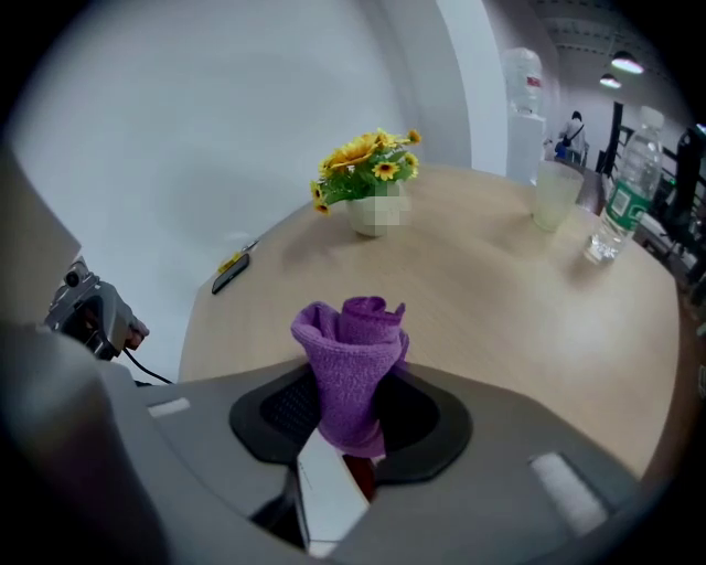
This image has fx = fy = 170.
The spot at pixel <431, 256> sits 24.0 cm from the camera.
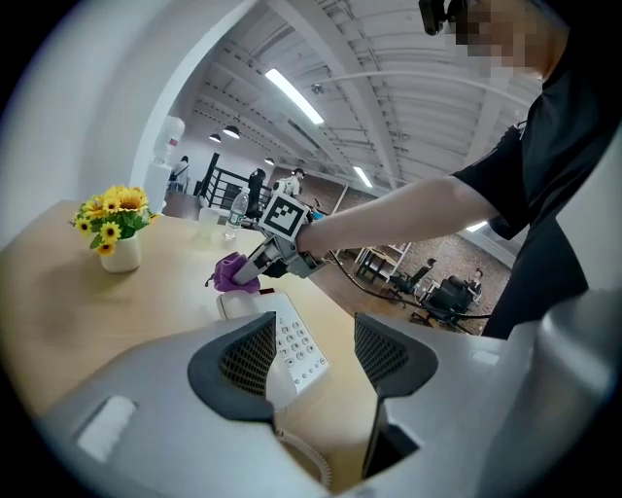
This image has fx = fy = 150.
The spot at pixel <256, 210> sits 241.8 cm from the camera.
